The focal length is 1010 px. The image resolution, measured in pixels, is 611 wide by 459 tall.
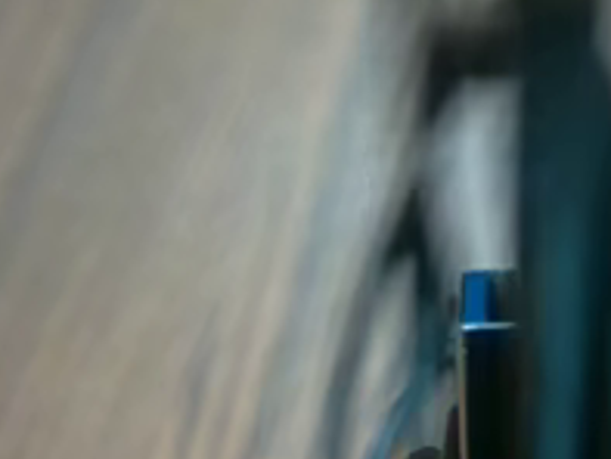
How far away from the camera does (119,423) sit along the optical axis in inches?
14.92

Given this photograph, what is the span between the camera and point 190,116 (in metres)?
0.385

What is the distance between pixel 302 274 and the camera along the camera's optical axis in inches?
14.30

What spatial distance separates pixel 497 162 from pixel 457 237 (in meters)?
0.029

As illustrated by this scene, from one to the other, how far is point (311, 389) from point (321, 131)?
8.9 cm

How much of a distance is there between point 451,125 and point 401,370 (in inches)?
3.37

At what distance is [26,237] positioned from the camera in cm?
40.0

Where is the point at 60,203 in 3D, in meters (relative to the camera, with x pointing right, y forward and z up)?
(-0.085, 0.397, 0.010)

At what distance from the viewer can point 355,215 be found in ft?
1.179

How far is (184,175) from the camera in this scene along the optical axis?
383 mm

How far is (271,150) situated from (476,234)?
0.080 meters

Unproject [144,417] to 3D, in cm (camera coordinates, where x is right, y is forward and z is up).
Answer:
(-5.2, 37.6, -6.4)

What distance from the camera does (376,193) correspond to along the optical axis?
358 millimetres

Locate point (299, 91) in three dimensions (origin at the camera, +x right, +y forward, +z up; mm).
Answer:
(-1, 372, 50)

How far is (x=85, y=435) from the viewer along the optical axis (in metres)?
0.383

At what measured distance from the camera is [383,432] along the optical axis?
34.7 centimetres
